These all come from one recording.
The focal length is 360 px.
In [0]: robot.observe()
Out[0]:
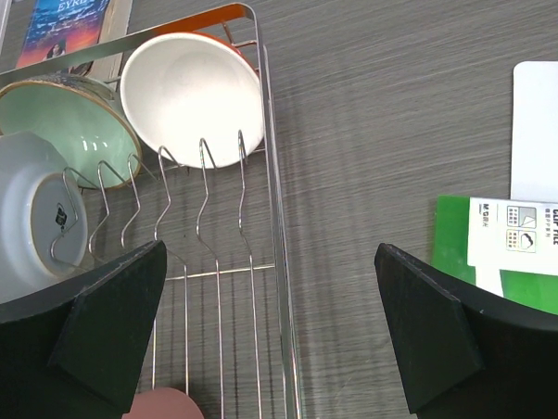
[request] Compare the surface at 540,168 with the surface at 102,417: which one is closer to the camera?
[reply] The surface at 102,417
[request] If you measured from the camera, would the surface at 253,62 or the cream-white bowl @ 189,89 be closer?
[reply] The cream-white bowl @ 189,89
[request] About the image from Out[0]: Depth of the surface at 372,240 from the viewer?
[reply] 30.5 centimetres
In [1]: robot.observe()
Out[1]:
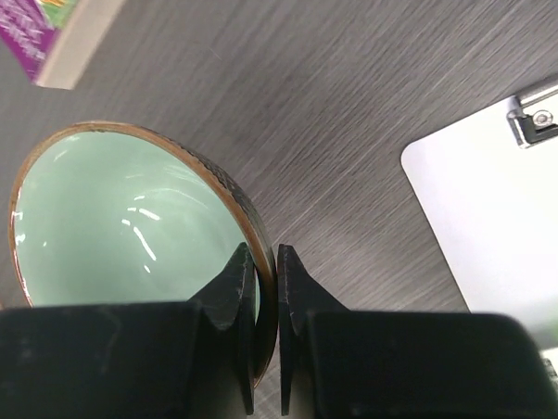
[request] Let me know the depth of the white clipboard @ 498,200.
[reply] 20.6 centimetres
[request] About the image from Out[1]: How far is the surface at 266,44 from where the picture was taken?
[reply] 23.1 centimetres
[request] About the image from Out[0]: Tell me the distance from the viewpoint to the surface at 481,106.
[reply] 31.7 centimetres
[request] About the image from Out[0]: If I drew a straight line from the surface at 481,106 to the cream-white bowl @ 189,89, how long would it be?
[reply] 25.1 centimetres
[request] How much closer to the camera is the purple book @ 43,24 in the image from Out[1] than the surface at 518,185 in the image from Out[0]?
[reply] 3.8 centimetres
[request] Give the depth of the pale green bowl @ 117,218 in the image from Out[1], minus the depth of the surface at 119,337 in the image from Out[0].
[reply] 5.2 centimetres
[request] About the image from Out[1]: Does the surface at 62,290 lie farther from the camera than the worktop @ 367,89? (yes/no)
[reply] No
